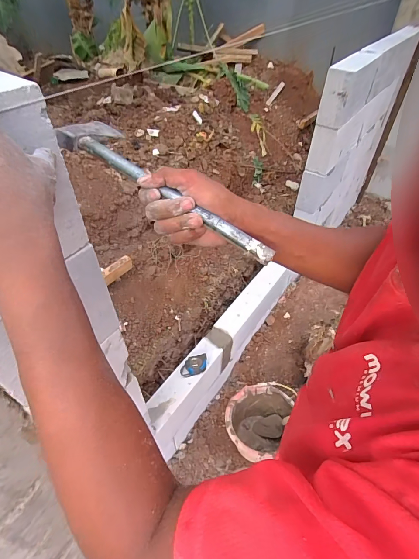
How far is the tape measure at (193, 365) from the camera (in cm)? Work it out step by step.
Edges: (181, 367), (206, 367)
Actual span across the line of sight ≈ 9.5 cm
Apparent span = 206 − 181 = 25 px
Focal length ≈ 320 px
Depth = focal length × actual span ÷ apparent span = 320 × 9.5 ÷ 25 = 121.6 cm
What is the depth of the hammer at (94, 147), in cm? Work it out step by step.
Edges: (57, 129), (274, 254)
Actual span across the line of sight ≈ 32.2 cm
Apparent span = √((274 − 57)² + (254 − 129)²) = 250 px
Depth = focal length × actual span ÷ apparent span = 320 × 32.2 ÷ 250 = 41.2 cm
